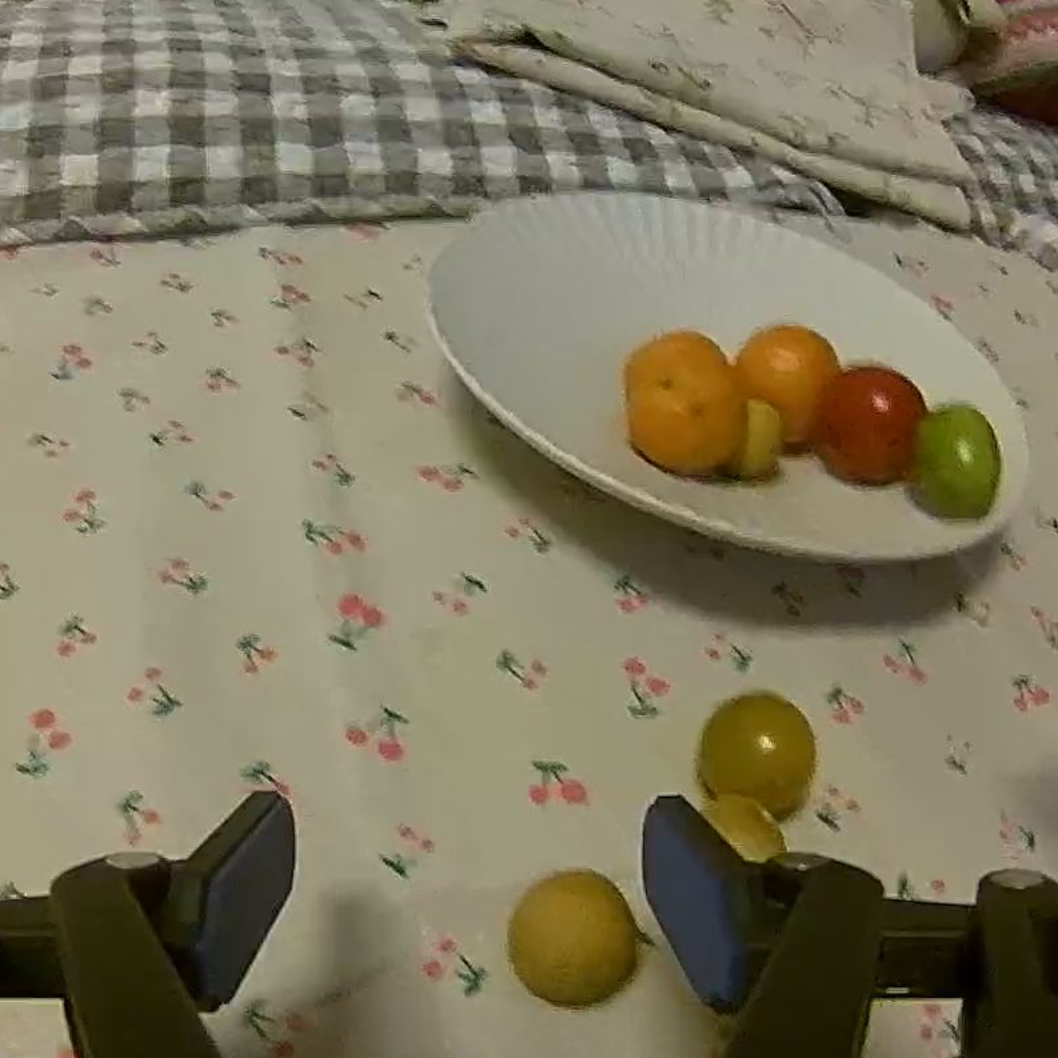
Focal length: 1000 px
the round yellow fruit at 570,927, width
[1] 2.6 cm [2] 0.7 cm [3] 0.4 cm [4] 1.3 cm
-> 1
